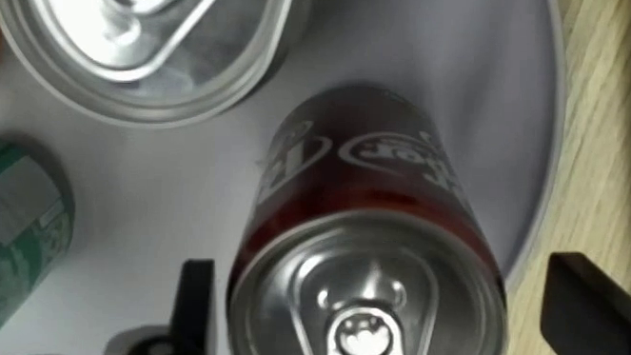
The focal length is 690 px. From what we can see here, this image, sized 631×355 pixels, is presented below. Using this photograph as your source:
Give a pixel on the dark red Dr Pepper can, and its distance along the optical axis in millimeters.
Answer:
[364, 259], 132 millimeters

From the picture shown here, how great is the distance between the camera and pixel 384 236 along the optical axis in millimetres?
130

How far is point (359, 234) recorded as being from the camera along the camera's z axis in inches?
5.13

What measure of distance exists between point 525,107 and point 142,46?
134 mm

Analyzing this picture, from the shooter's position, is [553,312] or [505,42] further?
[505,42]

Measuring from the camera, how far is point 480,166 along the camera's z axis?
0.23 meters

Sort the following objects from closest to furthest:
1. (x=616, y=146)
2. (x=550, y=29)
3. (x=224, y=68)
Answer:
(x=224, y=68) < (x=550, y=29) < (x=616, y=146)

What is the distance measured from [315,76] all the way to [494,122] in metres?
0.06

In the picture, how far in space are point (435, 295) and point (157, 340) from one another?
0.173 feet

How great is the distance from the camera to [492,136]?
0.22m

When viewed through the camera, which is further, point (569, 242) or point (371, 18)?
point (569, 242)

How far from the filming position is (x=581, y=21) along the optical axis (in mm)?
217

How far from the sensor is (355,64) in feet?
0.73

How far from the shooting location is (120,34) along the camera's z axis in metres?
0.12

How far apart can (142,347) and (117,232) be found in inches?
5.54

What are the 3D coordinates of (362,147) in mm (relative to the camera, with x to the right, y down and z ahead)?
(10, -7, 157)

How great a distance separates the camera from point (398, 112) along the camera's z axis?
0.632 ft

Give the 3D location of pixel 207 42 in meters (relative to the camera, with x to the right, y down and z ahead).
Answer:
(-0.019, -0.023, 0.119)
